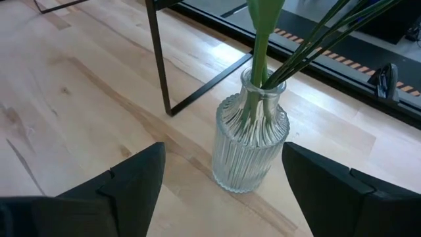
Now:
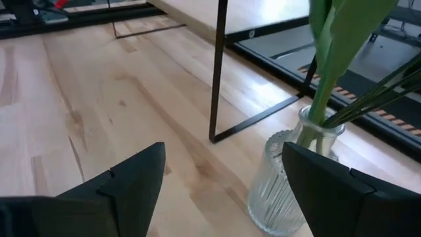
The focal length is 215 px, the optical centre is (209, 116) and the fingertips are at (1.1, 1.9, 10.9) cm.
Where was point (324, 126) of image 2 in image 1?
[265, 88]
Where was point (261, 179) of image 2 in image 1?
[218, 145]
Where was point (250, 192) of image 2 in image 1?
[213, 158]
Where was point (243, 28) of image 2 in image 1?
out of view
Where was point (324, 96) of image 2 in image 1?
[260, 57]
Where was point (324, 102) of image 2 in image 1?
[261, 63]
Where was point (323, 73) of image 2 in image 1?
[258, 31]
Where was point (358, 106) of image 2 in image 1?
[295, 60]
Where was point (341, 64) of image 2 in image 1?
[271, 21]
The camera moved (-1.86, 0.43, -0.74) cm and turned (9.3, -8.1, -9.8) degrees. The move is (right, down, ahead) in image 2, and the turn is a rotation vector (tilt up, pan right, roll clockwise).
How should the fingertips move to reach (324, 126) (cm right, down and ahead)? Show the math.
In image 1: (265, 88)
Lens distortion: small
Corrected for the turn = (265, 88) rotated by (-9.3, 8.1, 9.8) degrees = (300, 135)
Parallax in x = 300 - 324 = -24 px
Pixels from centre = 300 - 209 = 91 px
Depth = (focal length * move right - pixels from centre * move ahead) / parallax = (215 * (-1.86) - 91 * (-0.74)) / (-24) = (-399.9 - (-67.34)) / (-24) = -332.56 / (-24) = 13.9 cm
Right of the camera = (x - centre x) * depth / focal length = (324 - 209) * 13.9 / 215 = 7.4 cm
Down from the camera = (y - centre y) * depth / focal length = (126 - 116) * 13.9 / 215 = 0.6 cm
Offset = (right, down, depth) - fingertips = (7.4, 0.6, 13.9) - (1.1, 1.9, 10.9) = (6.3, -1.3, 3.0) cm
Would the fingertips close on that exact spot? no
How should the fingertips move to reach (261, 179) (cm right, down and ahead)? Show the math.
In image 1: (218, 145)
Lens distortion: small
Corrected for the turn = (218, 145) rotated by (-9.3, 8.1, 9.8) degrees = (241, 186)
Parallax in x = 241 - 261 = -20 px
Pixels from centre = 241 - 209 = 32 px
Depth = (focal length * move right - pixels from centre * move ahead) / parallax = (215 * (-1.86) - 32 * (-0.74)) / (-20) = (-399.9 - (-23.68)) / (-20) = -376.22 / (-20) = 18.8 cm
Right of the camera = (x - centre x) * depth / focal length = (261 - 209) * 18.8 / 215 = 4.5 cm
Down from the camera = (y - centre y) * depth / focal length = (179 - 116) * 18.8 / 215 = 5.5 cm
Offset = (right, down, depth) - fingertips = (4.5, 5.5, 18.8) - (1.1, 1.9, 10.9) = (3.4, 3.6, 7.9) cm
Would the fingertips close on that exact spot? no
